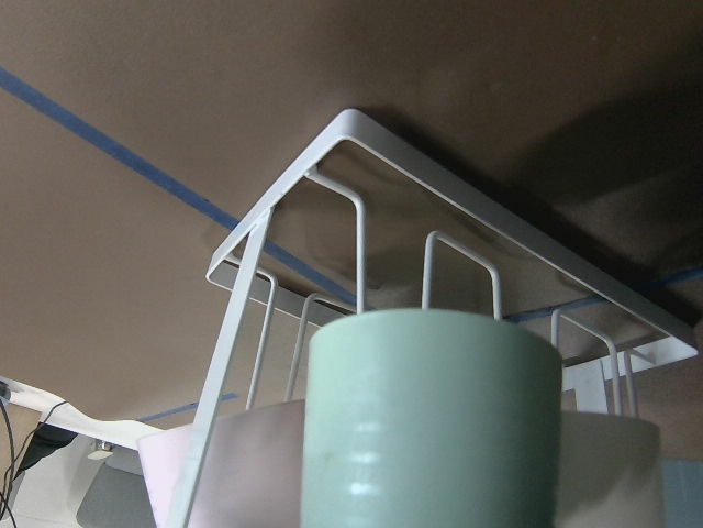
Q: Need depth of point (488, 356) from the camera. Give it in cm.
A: It's 12.1cm away.
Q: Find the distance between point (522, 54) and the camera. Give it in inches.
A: Roughly 6.1in from the viewpoint.
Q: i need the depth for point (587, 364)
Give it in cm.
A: It's roughly 31.9cm from the lens.
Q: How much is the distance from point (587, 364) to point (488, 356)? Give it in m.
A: Best guess: 0.232m.
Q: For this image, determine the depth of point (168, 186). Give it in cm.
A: It's roughly 22.8cm from the lens.
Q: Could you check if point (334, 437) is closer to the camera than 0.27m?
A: Yes
